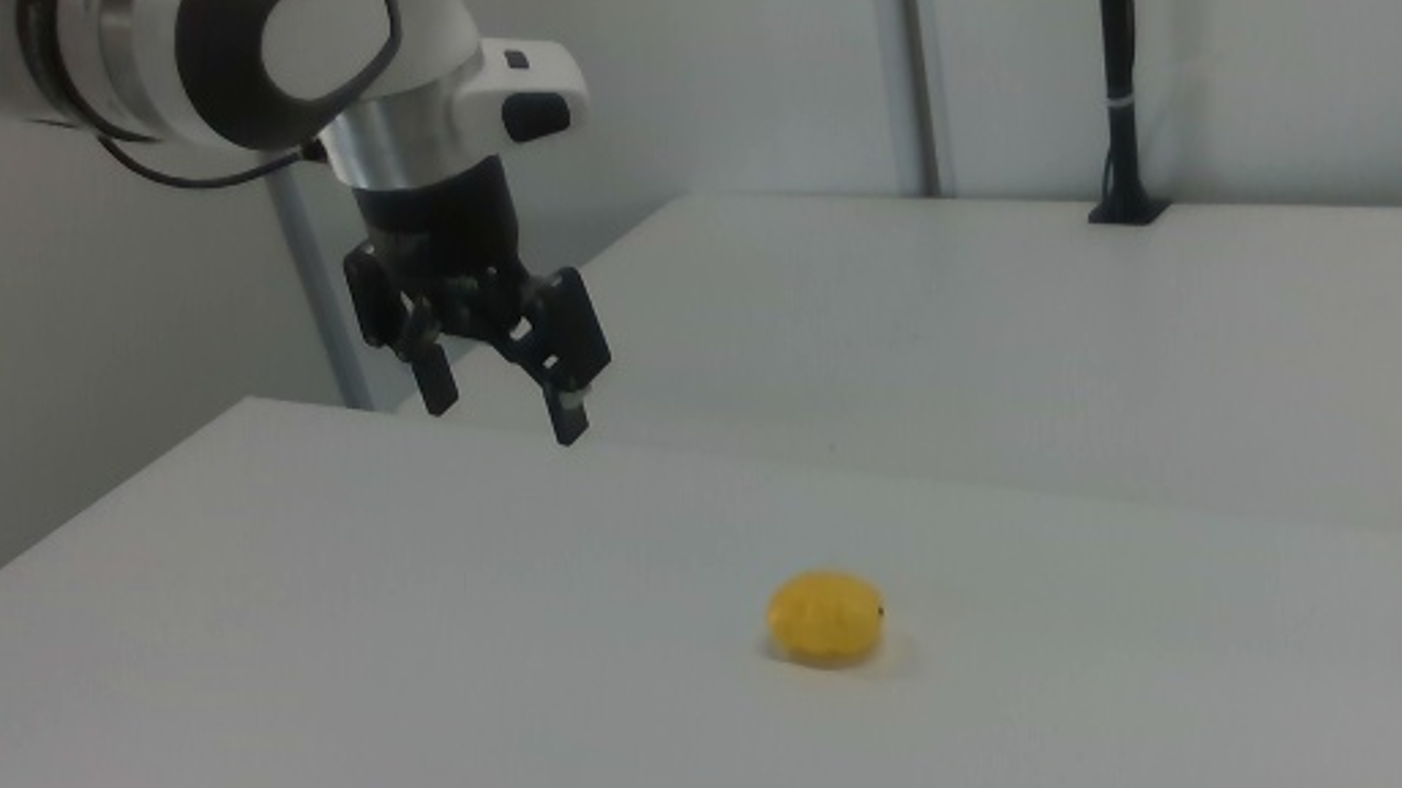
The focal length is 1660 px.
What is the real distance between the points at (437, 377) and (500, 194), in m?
0.145
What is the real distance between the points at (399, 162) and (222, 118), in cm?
11.7
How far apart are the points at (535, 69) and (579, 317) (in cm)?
12.5
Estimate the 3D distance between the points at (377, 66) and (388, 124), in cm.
4.6
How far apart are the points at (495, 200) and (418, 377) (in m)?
0.142
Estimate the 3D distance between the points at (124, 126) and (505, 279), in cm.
19.9
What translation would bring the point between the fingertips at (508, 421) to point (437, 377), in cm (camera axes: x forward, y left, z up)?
0.6, 4.1, 2.5
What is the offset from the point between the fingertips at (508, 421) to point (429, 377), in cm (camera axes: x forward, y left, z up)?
0.0, 4.5, 2.5
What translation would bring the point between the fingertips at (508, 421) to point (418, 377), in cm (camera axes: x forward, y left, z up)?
-0.4, 5.0, 2.4
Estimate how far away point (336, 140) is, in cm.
78.8
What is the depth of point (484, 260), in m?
0.837
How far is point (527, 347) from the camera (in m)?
0.872
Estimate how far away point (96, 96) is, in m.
0.703
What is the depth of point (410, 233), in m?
0.818
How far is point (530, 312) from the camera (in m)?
0.886
